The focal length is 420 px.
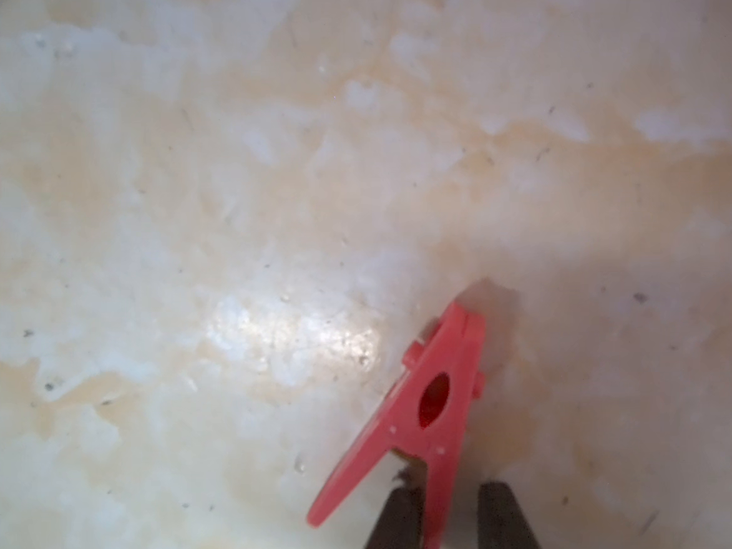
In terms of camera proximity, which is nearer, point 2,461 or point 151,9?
point 151,9

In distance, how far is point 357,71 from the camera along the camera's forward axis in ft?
0.274

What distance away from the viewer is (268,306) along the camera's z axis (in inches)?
3.86

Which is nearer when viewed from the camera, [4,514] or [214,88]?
[214,88]

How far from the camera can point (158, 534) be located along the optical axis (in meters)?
0.119

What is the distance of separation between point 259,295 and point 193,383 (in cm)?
2.7

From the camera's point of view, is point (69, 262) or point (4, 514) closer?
point (69, 262)

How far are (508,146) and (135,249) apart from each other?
0.273 feet

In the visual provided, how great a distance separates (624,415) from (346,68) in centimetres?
8.8

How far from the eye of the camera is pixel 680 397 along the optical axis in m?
0.078

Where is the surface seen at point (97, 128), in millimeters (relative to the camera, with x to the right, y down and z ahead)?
(-55, -28, 100)

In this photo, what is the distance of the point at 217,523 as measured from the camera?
0.114 metres

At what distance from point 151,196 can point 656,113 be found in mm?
104

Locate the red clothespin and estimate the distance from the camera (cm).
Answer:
[456, 352], 8.2 cm

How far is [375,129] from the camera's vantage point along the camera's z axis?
8.5cm

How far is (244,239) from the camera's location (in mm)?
96

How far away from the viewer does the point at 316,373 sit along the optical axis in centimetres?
9.8

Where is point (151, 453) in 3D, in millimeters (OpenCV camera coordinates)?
(-51, 41, 114)
